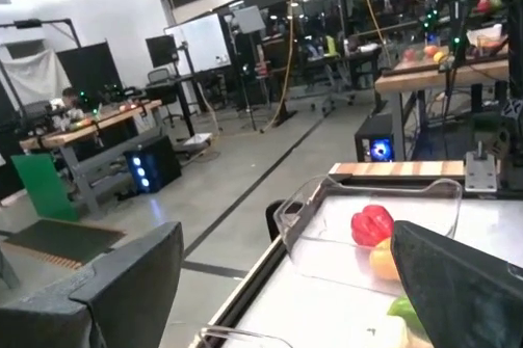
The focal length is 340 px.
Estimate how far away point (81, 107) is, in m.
3.522
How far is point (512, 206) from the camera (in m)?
0.589
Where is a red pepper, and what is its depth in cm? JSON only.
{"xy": [371, 224], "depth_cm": 53.6}
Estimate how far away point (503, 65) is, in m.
1.522
